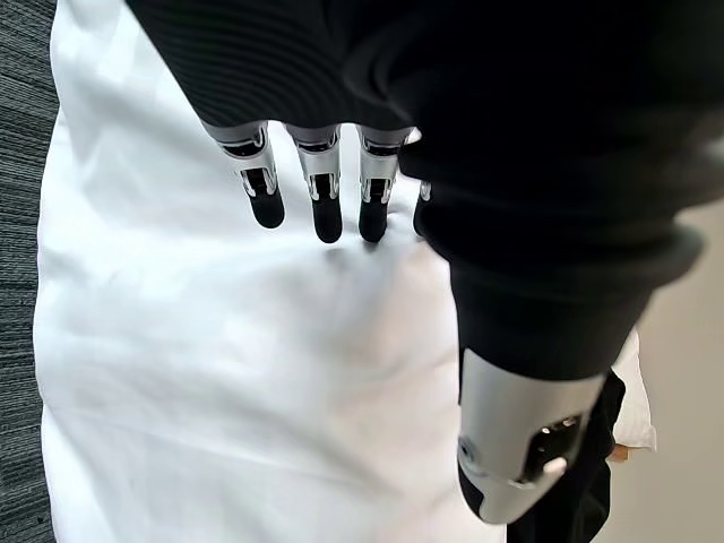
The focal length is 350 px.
At what distance from the camera does the surface at (333, 252) appear, in centimetres?
Answer: 24.9
What's the distance to the surface at (427, 317) from the camera position, in centimetres?
Answer: 25.4
depth from camera for the surface at (541, 412)
In centimetres, please.
Answer: 7.1
Camera-to-surface at (275, 465) range, in centimetres?
Answer: 23.1
Pick the farther one: the surface at (231, 115) or the surface at (123, 306).
Answer: surface at (123, 306)
What's the range from the camera to the surface at (241, 525), in centimetres?
Answer: 22.6
Roughly how far is the surface at (275, 465) from the surface at (123, 306) in the actual scene, in centimetres?
Answer: 14.9
